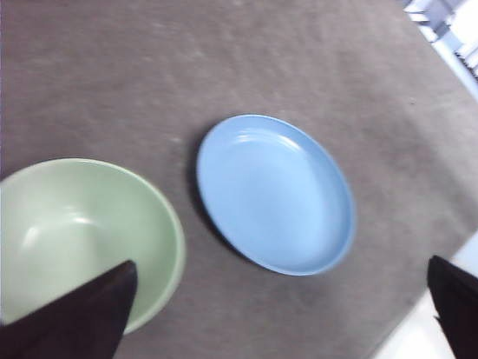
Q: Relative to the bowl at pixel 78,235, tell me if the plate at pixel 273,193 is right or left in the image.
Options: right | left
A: right
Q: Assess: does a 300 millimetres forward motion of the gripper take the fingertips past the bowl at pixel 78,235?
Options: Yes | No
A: Yes
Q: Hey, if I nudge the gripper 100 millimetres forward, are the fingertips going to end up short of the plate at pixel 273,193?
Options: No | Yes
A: Yes
